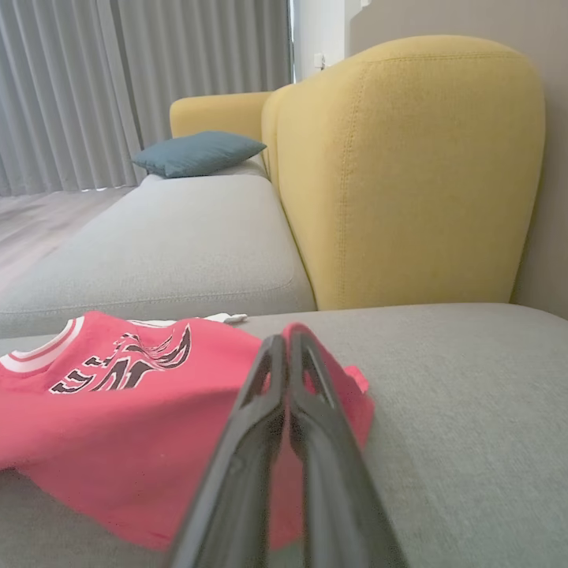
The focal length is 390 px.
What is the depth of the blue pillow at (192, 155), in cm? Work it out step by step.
True size ≈ 52.0 cm
Opposite edges: (143, 167), (257, 141)
Apparent size = sqrt((257 - 143)^2 + (167 - 141)^2) = 117 px
Distance from the camera = focal length * true size / apparent size = 390 * 52.0 / 117 = 173.3 cm
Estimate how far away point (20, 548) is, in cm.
22.4
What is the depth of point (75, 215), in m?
2.623
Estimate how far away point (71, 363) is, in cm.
35.0
